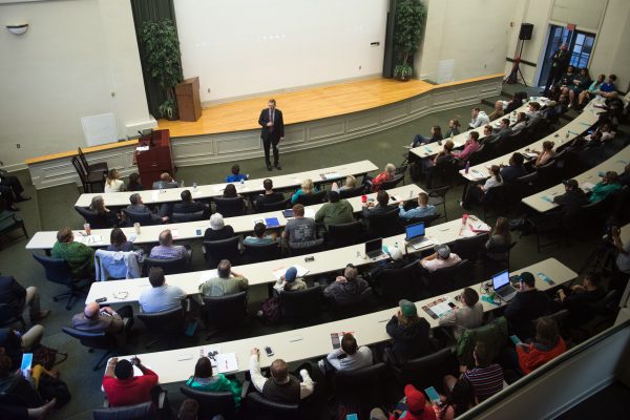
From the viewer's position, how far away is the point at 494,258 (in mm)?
6836

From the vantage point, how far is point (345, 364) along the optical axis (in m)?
4.82

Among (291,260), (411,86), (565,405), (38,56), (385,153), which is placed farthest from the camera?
(411,86)

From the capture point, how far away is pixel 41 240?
7.10 m

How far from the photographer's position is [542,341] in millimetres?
4770

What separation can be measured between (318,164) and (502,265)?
200 inches

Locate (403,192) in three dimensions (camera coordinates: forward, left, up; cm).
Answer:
(830, -153, 30)

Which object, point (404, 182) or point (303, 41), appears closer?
point (404, 182)

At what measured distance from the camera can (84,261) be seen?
6.72 metres

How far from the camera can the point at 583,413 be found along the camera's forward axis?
4.44 metres

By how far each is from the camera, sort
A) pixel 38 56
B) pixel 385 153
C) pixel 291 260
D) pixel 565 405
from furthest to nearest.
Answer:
pixel 385 153 > pixel 38 56 > pixel 291 260 > pixel 565 405

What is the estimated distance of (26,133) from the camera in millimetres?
10172

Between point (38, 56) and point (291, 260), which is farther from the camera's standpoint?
point (38, 56)

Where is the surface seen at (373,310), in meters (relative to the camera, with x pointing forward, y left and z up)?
(6.64, -0.80, -1.38)

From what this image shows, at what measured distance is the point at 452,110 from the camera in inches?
574

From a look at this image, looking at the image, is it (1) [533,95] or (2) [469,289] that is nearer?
(2) [469,289]

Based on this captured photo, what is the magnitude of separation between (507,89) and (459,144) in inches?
282

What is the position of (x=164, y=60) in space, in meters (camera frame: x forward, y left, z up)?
(10.59, 3.31, 3.29)

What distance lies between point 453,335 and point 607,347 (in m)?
1.58

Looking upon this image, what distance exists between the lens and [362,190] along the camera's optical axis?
849 cm

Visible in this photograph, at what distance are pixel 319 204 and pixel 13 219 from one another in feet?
17.5

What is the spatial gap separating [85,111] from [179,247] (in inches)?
215

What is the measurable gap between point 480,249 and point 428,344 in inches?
89.1
